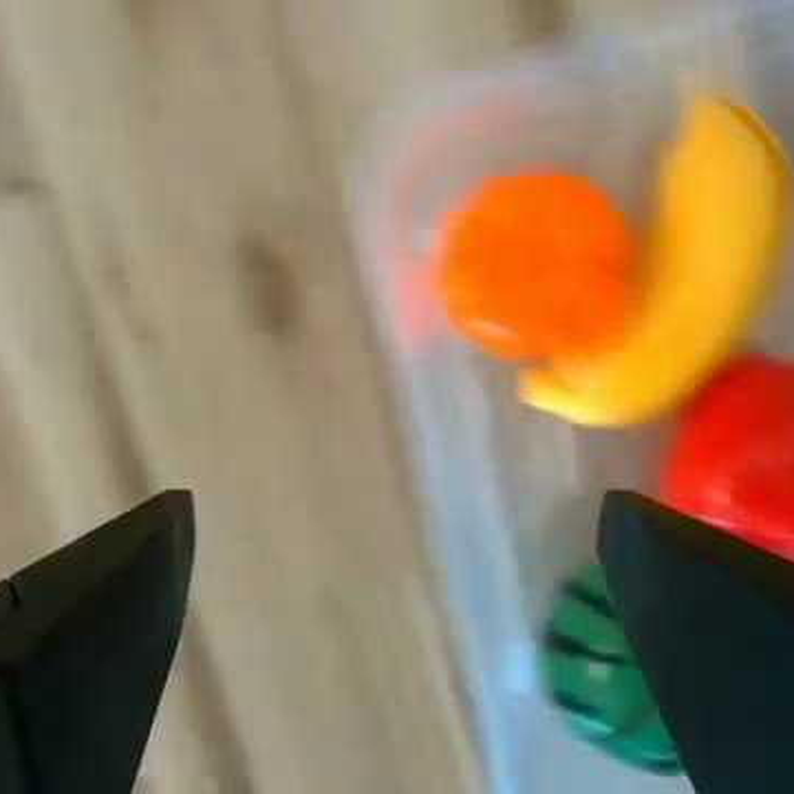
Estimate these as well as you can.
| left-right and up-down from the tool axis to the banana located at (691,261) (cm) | right: 7.6, then up: 2.8 |
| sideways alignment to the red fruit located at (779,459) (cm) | right: 9.8 |
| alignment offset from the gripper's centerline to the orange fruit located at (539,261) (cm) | right: 4.0, then up: 2.7 |
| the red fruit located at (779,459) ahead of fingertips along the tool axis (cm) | 6.6 |
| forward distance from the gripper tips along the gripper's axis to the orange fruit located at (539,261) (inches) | 3.7 |
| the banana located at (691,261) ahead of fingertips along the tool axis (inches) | 3.3 |
